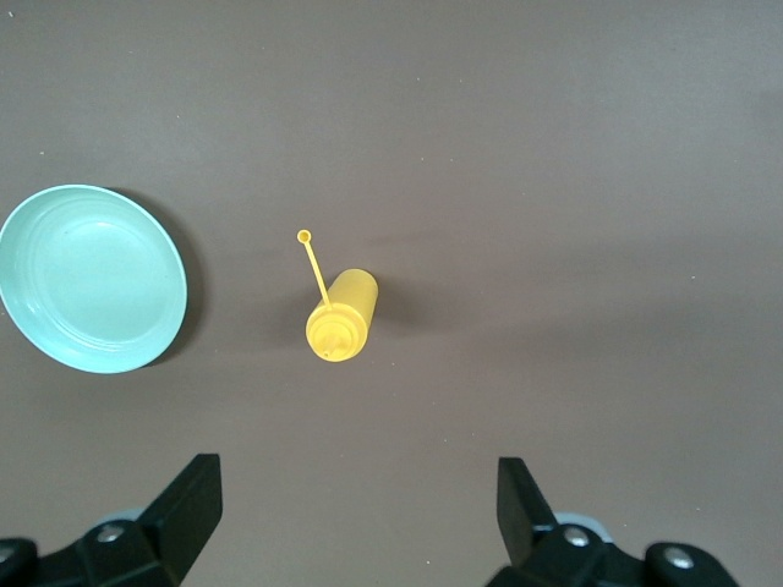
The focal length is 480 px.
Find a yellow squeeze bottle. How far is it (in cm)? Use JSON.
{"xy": [338, 323], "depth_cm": 35.4}
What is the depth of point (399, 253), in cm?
48.9
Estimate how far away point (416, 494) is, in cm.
56.1
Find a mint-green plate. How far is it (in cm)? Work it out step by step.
Location: (93, 286)
Edge pixels: (93, 187), (93, 372)
Span in the image = 372 - 187 = 185 px
Actual span ≈ 19.8 cm
Depth = focal length × actual span / span in the image = 480 × 19.8 / 185 = 51.4 cm
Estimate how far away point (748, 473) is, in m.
0.54
